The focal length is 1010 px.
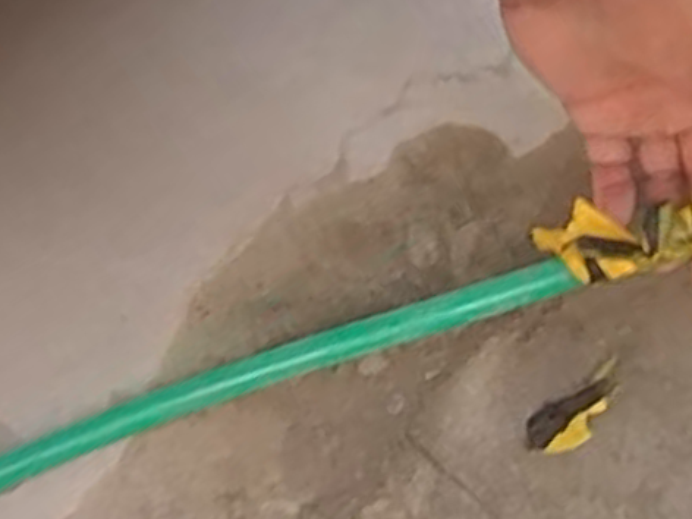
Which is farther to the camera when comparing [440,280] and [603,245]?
[440,280]

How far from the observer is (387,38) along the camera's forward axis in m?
0.572

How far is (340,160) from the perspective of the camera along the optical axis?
0.557m

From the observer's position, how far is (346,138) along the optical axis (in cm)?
56.0

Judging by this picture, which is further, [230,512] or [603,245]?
[230,512]

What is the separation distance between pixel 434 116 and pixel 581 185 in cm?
8.9

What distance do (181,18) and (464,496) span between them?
1.005ft

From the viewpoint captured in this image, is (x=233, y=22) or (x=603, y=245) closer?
(x=603, y=245)

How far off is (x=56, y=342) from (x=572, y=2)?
0.318 metres

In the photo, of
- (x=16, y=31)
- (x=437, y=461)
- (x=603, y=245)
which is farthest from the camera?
(x=16, y=31)

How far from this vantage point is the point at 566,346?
52.9cm

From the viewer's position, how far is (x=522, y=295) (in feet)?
1.526

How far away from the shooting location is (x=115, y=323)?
545 millimetres

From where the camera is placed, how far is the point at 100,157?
1.855ft

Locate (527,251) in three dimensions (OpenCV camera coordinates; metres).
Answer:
(0.098, -0.004, 0.542)

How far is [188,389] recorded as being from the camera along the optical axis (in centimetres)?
51.2

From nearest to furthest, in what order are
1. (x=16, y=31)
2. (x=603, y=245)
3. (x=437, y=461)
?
(x=603, y=245)
(x=437, y=461)
(x=16, y=31)

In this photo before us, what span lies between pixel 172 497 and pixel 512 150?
257mm

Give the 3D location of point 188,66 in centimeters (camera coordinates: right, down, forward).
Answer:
(-8.8, -10.8, 57.4)

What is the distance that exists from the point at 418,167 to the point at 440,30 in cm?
8.3

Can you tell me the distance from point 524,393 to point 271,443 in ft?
0.435

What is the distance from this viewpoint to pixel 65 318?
1.794 ft

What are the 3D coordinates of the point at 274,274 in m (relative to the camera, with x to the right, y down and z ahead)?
(-0.038, 0.008, 0.546)
